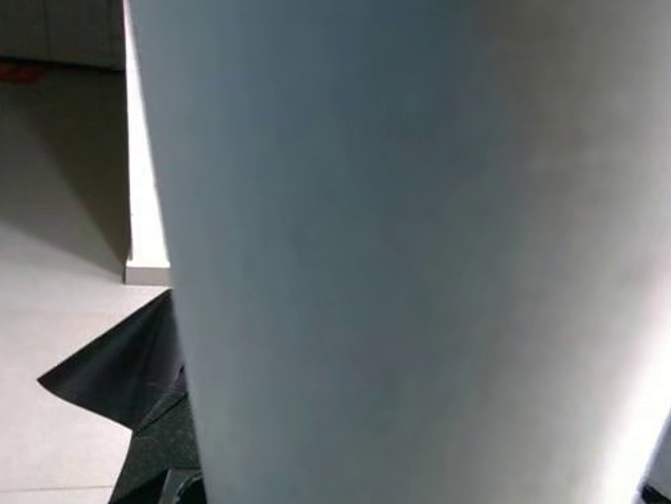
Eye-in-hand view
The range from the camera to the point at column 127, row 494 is 6.4cm.
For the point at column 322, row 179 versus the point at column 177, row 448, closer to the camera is the point at column 322, row 179.
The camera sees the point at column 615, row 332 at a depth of 5.0cm.
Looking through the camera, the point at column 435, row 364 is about 5.0cm away.
